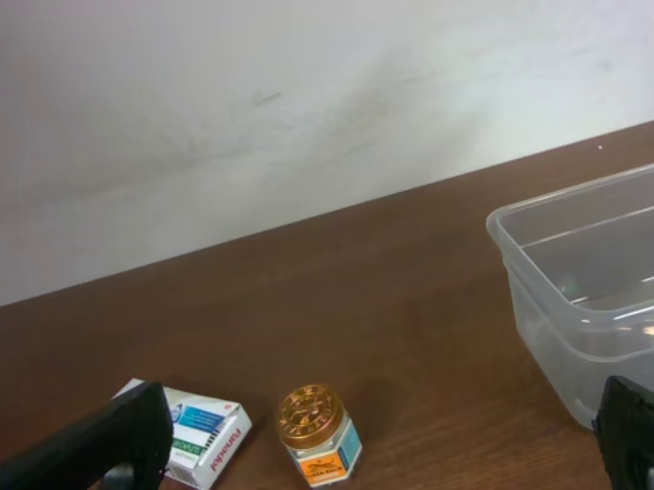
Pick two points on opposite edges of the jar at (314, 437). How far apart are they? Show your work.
Real size ≈ 3.8 cm
Endpoints: (289, 451), (349, 419)
Size in the image = sqrt((349 - 289)^2 + (451 - 419)^2) = 68 px
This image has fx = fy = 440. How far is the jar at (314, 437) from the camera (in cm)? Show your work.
Depth = focal length * real size / size in the image = 440 * 3.8 / 68 = 24.6 cm
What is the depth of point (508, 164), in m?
0.635
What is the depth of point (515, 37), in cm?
56.8
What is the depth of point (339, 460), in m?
0.261
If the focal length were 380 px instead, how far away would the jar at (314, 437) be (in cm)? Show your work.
Depth = focal length * real size / size in the image = 380 * 3.8 / 68 = 21.2 cm
